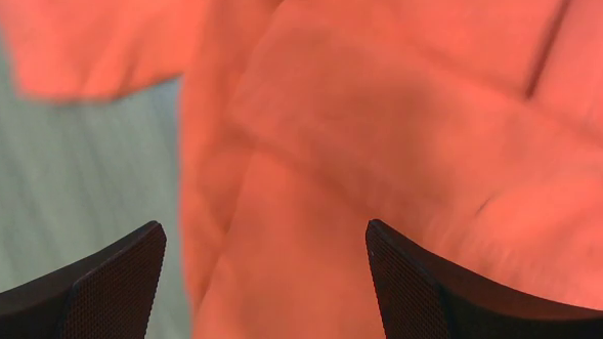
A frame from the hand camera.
Does aligning the hand with the fabric seen at column 405, row 78 involve moving right? -> yes
Tell me the along-axis distance from the gripper's tips to the fabric seen at column 405, row 78. (Unit: meters) -> 0.054 m
